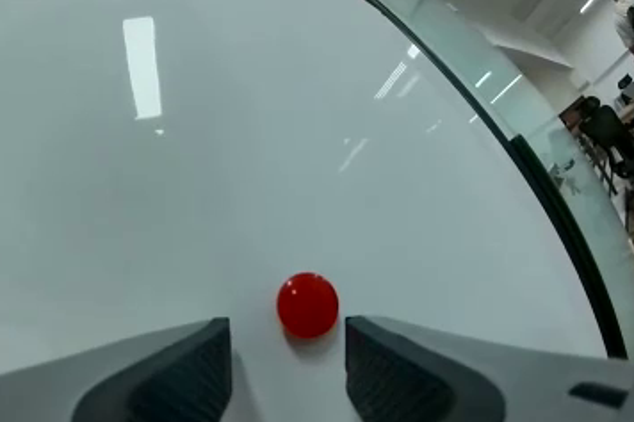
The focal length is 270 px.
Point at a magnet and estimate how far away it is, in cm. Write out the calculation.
Location: (308, 307)
Endpoints: (307, 273), (307, 337)
Span in pixels = 337 - 273 = 64 px
Real span ≈ 3.0 cm
Depth = focal length × real span / span in pixels = 270 × 3.0 / 64 = 12.7 cm
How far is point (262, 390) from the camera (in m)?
0.10
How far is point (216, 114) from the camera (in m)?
0.16
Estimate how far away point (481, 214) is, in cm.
19.1
